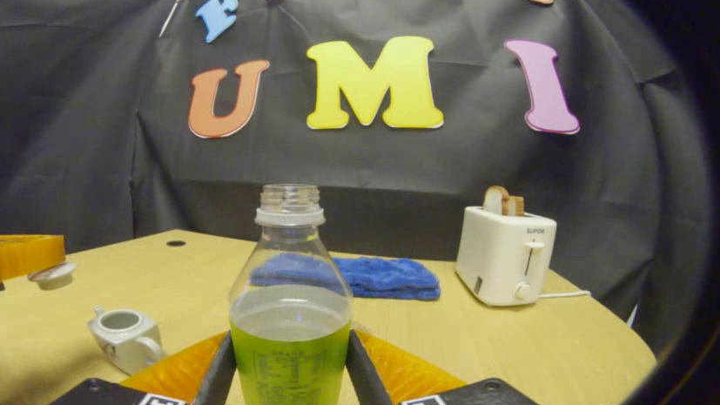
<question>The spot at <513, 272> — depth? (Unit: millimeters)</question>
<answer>378 millimeters</answer>
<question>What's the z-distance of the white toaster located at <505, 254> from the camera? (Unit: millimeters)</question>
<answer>385 millimeters</answer>
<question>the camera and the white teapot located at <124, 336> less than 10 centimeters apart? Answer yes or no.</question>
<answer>no</answer>
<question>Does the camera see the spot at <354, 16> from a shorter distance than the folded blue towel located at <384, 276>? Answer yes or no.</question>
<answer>no</answer>
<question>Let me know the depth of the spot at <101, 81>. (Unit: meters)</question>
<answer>0.631 meters</answer>
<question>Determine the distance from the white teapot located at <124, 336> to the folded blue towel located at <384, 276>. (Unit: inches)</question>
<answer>16.1 inches</answer>
